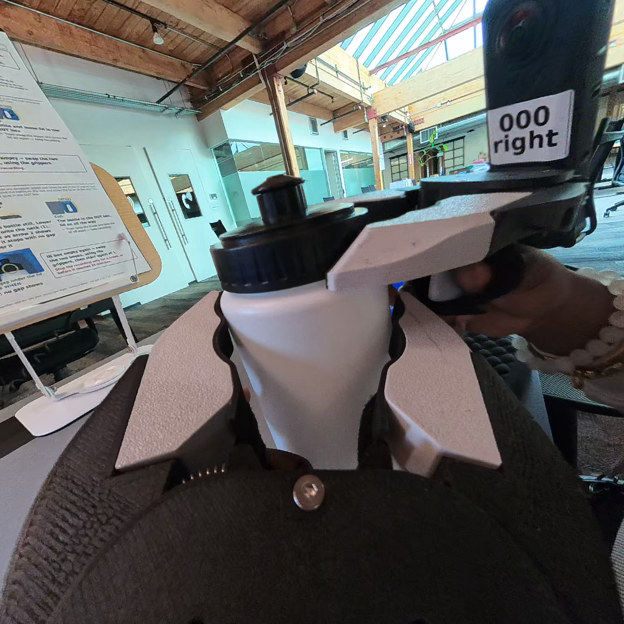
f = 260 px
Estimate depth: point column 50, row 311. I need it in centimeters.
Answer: Approximately 38.2 centimeters.
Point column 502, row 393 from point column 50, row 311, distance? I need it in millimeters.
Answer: Estimated: 534 millimeters.
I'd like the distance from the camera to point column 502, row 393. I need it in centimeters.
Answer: Depth: 7.3 centimeters.
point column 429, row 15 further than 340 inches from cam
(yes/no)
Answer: no
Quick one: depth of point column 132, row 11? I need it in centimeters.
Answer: That's 308.8 centimeters.
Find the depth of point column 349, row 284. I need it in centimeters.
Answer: Depth: 7.9 centimeters.
